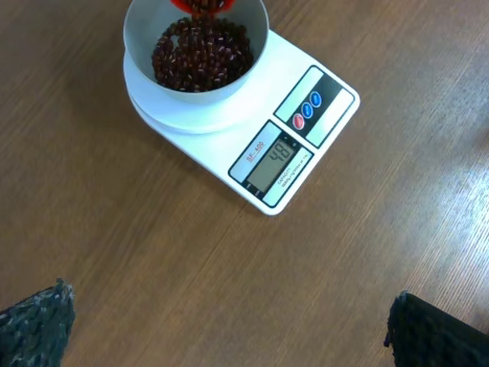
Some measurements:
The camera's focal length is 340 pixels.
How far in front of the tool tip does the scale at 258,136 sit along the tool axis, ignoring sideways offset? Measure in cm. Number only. 24.4
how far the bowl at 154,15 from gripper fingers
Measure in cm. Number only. 29.6
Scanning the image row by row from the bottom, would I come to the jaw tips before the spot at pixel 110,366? no
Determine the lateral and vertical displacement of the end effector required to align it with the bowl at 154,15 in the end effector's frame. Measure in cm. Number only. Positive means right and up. -7.5, 7.9
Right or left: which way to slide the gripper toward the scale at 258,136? right
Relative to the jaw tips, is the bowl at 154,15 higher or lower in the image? higher
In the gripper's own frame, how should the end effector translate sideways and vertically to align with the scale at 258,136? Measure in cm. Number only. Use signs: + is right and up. 2.1, -2.6
